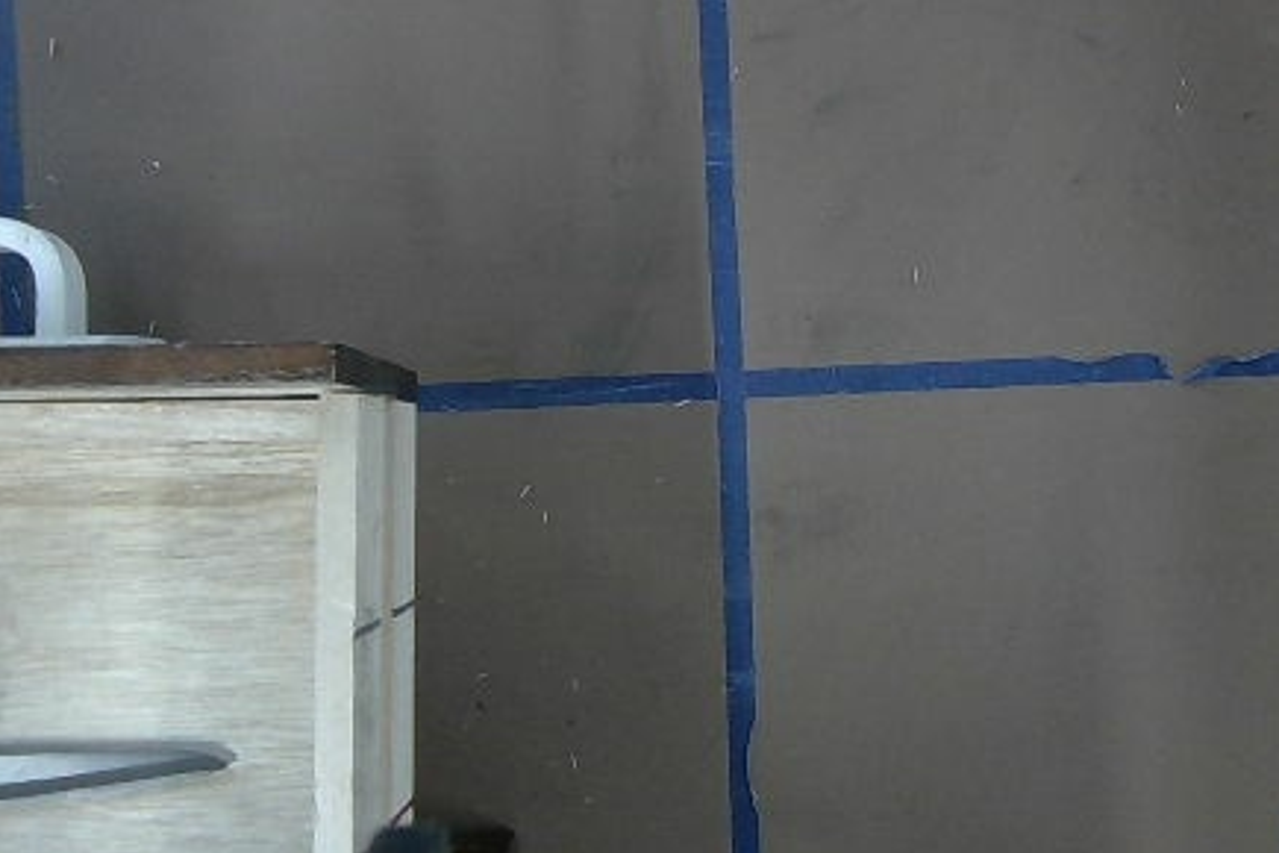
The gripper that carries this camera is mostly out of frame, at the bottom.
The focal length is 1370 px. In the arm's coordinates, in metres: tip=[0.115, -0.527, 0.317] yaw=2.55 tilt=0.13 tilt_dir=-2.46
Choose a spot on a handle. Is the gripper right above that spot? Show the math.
Handle: at (48, 254)
Spot straight below the gripper: (765, 528)
Offset right in the image ≈ -0.178 m
Offset up in the image ≈ 0.088 m
Image right, in the arm's axes = (cos(yaw), sin(yaw)) = (cos(2.55), sin(2.55)) = (-0.830, 0.558)
Image up, in the arm's axes = (-sin(yaw), cos(yaw)) = (-0.558, -0.830)
Move = offset right × image right + offset up × image up = -0.178 × (-0.830, 0.558) + 0.088 × (-0.558, -0.830) = (0.099, -0.172) m
New position = tip + move = (0.115, -0.527) + (0.099, -0.172) = (0.214, -0.699) m
Length of the move = √(0.099² + (-0.172)²) = 0.198 m
Lined up (within 0.02 m)? 0.198 ≥ 0.02, so no
